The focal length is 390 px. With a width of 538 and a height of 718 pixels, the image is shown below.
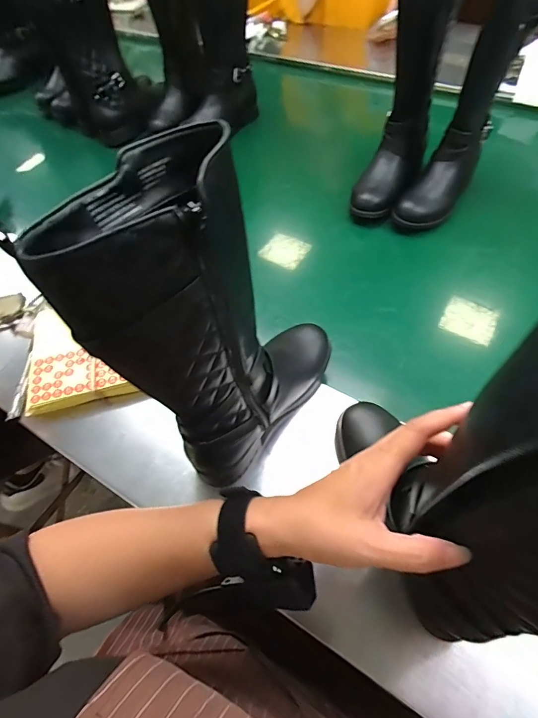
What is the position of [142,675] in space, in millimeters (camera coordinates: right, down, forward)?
(-72, 180, 221)

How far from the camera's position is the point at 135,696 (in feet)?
0.679

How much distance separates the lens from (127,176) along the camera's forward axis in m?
0.248

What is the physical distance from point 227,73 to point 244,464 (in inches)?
31.79

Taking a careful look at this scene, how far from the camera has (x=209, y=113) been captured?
84.0 centimetres

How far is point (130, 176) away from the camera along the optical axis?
0.249 metres

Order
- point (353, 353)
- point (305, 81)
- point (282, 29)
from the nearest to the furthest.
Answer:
1. point (353, 353)
2. point (282, 29)
3. point (305, 81)

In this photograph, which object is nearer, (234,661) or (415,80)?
(234,661)

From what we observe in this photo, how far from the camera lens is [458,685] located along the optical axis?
34.0cm

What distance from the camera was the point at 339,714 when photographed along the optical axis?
0.384m

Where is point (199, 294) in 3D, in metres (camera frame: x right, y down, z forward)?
(-0.044, -0.041, 0.247)

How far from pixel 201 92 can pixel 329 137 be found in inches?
27.28

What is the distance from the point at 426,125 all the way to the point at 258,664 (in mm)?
839

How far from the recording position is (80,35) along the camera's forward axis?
30.18 inches

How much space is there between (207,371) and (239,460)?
158mm

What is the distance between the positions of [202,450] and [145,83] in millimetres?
992

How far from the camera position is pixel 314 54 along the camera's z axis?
1.231 metres

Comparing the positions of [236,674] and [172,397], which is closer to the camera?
[172,397]

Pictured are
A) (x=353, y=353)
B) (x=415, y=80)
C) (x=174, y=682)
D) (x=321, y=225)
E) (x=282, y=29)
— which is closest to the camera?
(x=174, y=682)

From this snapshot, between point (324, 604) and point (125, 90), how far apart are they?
1073 millimetres

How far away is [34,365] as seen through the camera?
52.1 cm

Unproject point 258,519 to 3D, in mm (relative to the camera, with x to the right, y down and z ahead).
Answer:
(-7, 112, 270)

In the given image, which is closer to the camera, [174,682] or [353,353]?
[174,682]
